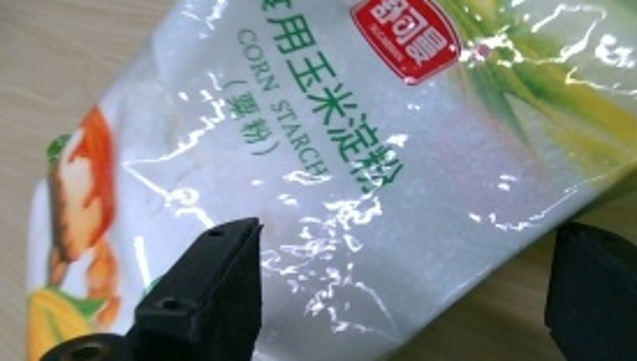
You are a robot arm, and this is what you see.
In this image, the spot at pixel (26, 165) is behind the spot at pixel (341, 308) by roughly 16 cm.
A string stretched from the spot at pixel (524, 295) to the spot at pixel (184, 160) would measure 10 cm.
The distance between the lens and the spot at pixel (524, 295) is 13 cm.
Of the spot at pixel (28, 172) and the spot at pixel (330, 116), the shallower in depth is the spot at pixel (330, 116).
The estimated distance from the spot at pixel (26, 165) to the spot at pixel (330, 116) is 20 cm.
